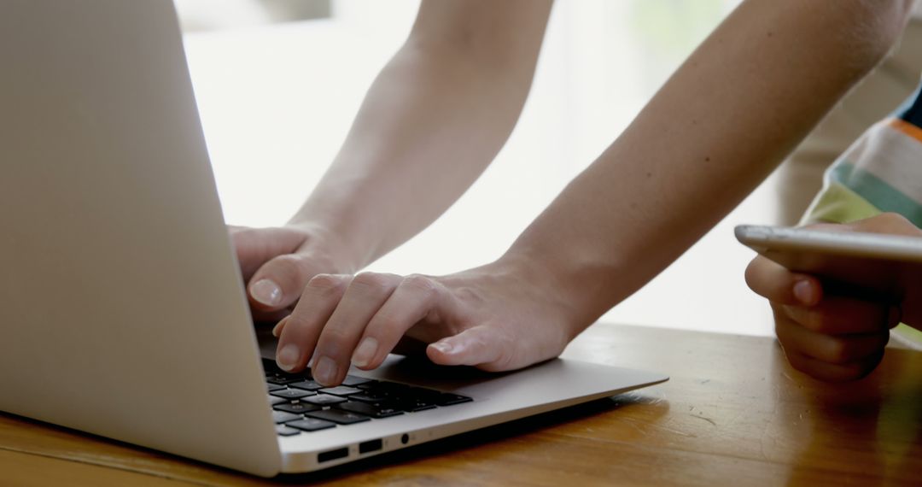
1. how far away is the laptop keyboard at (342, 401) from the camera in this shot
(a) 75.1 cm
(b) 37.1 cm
a
